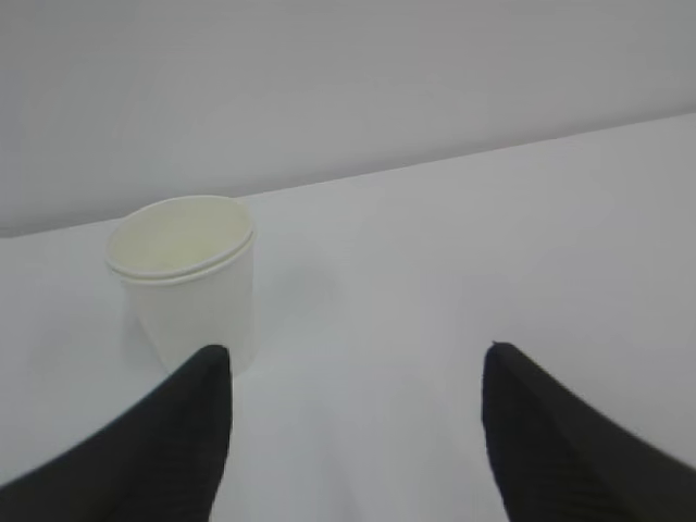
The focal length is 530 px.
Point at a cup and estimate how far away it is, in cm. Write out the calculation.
Position in the image: (185, 278)
Opposite edges: (122, 280), (251, 285)
Size in the image = sqrt((251 - 122)^2 + (285 - 280)^2) = 129 px
Real size ≈ 6.0 cm
Depth = focal length * real size / size in the image = 530 * 6.0 / 129 = 24.7 cm
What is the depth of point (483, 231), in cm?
40.4
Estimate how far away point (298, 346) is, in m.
0.312
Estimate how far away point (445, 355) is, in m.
0.301
